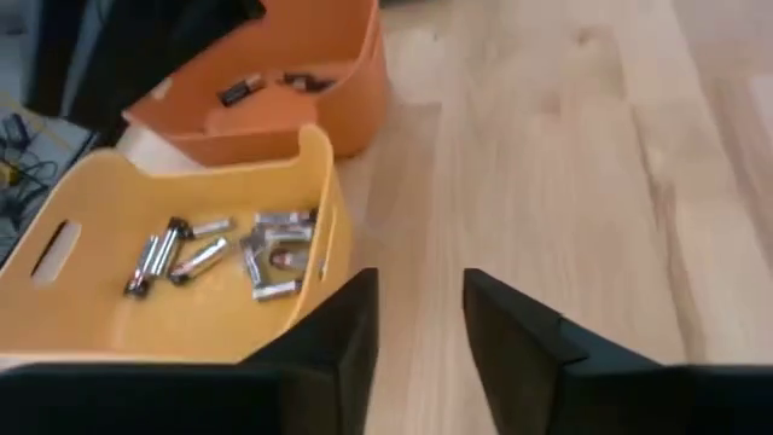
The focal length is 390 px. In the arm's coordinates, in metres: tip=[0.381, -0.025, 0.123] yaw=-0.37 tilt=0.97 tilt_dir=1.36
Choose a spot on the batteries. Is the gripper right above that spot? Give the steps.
Batteries: pixel (210, 255)
Spot straight below the gripper: (461, 386)
Gap right in the image ≈ -0.173 m
Gap up in the image ≈ 0.097 m
Image right, in the arm's axes = (cos(yaw), sin(yaw)) = (cos(-0.37), sin(-0.37)) = (0.932, -0.362)
Image up, in the arm's axes = (-sin(yaw), cos(yaw)) = (0.362, 0.932)
Move = gap right × image right + gap up × image up = -0.173 × (0.932, -0.362) + 0.097 × (0.362, 0.932) = (-0.126, 0.153) m
Target = tip + move = (0.381, -0.025) + (-0.126, 0.153) = (0.255, 0.128) m
Length of the move = √((-0.126)² + 0.153²) = 0.198 m
Lined up (within 0.02 m)? 0.198 ≥ 0.02, so no
